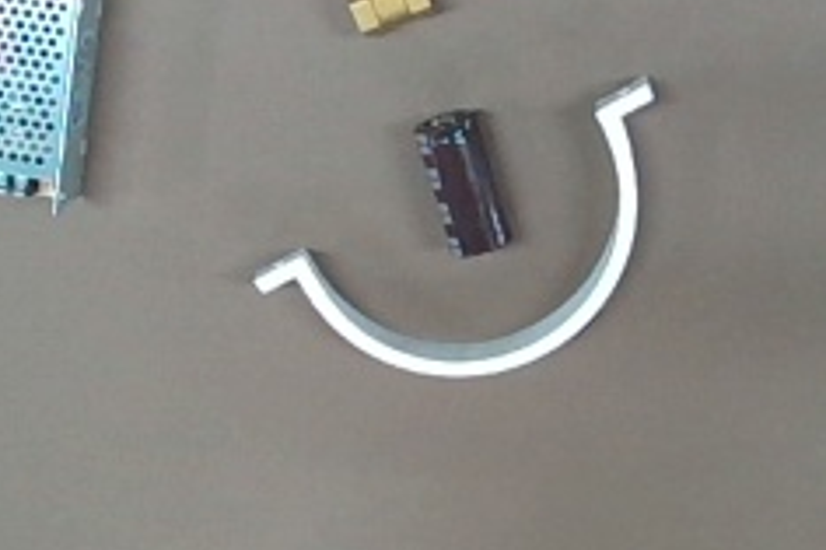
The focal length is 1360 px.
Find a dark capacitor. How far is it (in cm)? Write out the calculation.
Pixel: (467, 180)
Edges: (445, 112), (482, 254)
Size in pixels = sqrt((482 - 445)^2 + (254 - 112)^2) = 147 px
True size: about 6.6 cm
Distance = focal length * true size / size in pixels = 1360 * 6.6 / 147 = 61.1 cm
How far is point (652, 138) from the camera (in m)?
0.62
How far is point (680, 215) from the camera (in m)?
0.63
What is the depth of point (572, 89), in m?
0.62
